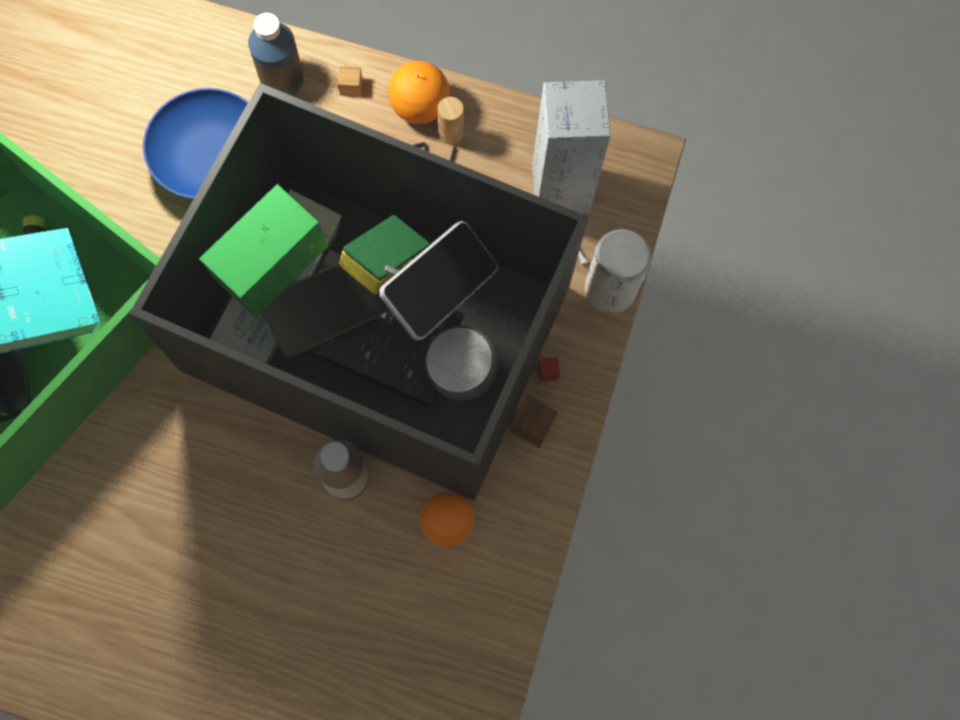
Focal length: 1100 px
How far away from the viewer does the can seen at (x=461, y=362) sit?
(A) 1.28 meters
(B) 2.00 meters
A

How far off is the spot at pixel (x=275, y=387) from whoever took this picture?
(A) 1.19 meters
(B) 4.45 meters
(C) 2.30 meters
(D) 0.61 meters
A

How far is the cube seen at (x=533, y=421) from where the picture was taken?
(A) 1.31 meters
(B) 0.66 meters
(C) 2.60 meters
A

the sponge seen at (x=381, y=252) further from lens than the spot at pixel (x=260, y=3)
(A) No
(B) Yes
A

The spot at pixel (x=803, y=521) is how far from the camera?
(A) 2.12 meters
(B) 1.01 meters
A

